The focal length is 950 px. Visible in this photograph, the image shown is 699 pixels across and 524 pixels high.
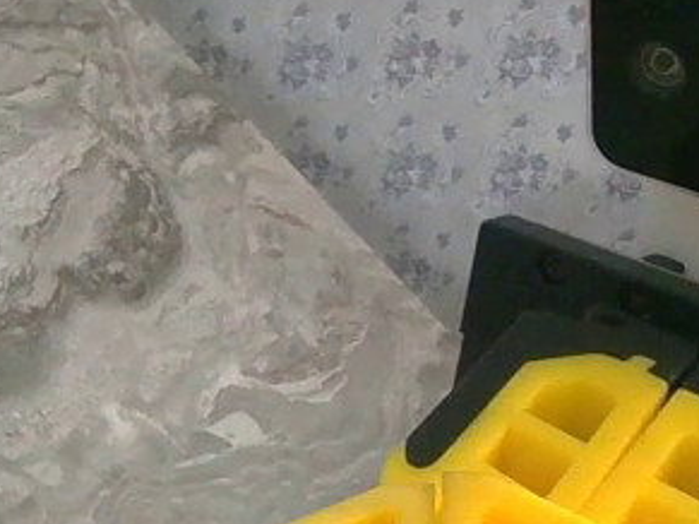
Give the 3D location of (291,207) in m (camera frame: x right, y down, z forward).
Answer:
(-0.039, -0.038, 0.648)

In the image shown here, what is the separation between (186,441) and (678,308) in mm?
345

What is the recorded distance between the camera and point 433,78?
69.5 centimetres

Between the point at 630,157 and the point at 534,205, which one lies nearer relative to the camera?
the point at 630,157

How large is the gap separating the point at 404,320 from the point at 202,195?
16.6 centimetres

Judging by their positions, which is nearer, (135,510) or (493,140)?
(135,510)

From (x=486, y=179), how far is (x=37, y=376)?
1.265 ft

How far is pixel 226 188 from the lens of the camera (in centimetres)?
61.1

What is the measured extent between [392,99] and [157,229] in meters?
0.24

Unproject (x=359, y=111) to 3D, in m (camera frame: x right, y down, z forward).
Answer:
(0.008, -0.117, 0.725)

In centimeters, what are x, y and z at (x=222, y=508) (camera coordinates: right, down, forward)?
(-5.8, 11.3, 45.4)

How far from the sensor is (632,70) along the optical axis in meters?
0.14

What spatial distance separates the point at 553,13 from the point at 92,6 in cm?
31.7

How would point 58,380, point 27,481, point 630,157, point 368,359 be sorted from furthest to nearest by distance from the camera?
1. point 368,359
2. point 58,380
3. point 27,481
4. point 630,157

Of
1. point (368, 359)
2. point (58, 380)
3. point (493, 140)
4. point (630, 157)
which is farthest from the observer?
point (493, 140)

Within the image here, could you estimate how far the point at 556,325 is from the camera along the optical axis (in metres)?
0.15

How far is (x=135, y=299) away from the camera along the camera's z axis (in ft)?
1.63

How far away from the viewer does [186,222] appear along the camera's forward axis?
56.2cm

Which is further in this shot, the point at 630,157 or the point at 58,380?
the point at 58,380

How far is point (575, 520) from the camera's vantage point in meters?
0.08

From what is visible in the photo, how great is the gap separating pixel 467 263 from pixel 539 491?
24.39 inches

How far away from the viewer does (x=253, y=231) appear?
0.60 metres

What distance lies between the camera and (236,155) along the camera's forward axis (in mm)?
641
